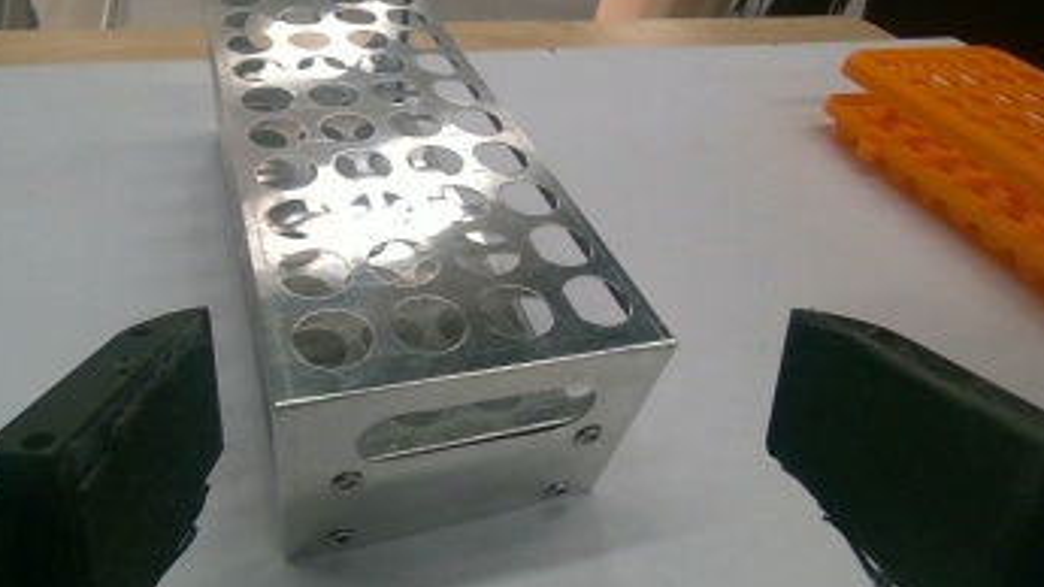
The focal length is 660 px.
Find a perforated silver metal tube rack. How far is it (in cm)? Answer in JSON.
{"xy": [464, 340], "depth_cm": 15.8}
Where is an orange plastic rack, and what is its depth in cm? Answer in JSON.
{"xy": [957, 125], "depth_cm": 34.2}
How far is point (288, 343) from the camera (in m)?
0.153
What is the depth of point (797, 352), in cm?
9.5
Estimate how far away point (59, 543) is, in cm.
6.3
